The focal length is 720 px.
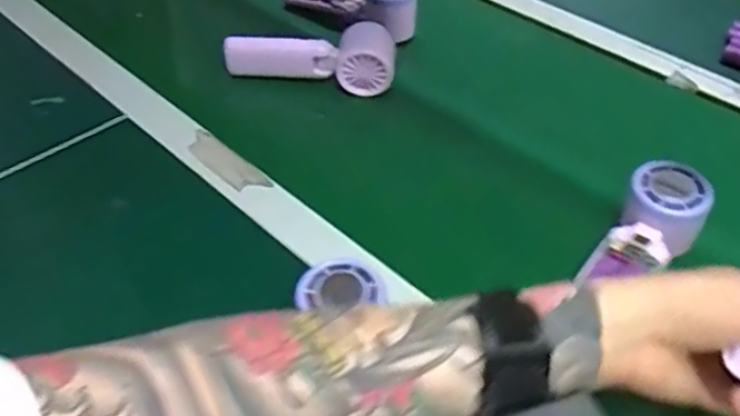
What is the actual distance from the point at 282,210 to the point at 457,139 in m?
0.227

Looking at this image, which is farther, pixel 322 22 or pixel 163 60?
pixel 163 60

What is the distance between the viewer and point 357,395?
1.104ft

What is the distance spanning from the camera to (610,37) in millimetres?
752

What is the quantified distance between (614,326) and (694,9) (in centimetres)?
69.1

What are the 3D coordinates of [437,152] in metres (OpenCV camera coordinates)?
(0.070, -0.059, 0.754)

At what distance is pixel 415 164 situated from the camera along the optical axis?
2.511 ft

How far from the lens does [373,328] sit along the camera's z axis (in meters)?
0.350

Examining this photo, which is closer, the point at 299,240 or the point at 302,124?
the point at 299,240

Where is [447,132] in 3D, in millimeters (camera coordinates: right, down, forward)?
(80, -78, 742)

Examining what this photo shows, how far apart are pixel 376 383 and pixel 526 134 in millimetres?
458

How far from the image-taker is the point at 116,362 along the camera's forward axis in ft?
0.998

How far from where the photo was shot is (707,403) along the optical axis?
1.348 ft

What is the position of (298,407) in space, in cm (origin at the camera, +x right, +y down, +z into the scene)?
(-3.2, 8.7, 32.6)

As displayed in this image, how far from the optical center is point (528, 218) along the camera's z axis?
0.770 m

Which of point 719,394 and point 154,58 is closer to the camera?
point 719,394

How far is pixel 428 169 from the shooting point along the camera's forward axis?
0.766 metres

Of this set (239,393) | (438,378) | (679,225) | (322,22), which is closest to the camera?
(239,393)

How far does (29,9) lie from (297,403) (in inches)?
27.42

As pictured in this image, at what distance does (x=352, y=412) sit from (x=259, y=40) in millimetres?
434

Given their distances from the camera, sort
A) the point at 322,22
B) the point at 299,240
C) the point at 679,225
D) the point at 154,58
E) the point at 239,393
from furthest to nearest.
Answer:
1. the point at 154,58
2. the point at 322,22
3. the point at 299,240
4. the point at 679,225
5. the point at 239,393

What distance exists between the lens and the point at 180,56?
1642 millimetres

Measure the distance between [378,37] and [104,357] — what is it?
1.506 feet
